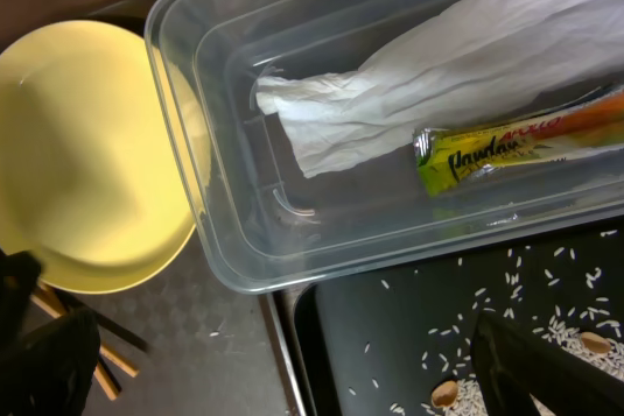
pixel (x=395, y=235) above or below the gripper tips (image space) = Above.
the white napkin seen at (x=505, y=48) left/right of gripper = Right.
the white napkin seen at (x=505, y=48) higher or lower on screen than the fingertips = Higher.
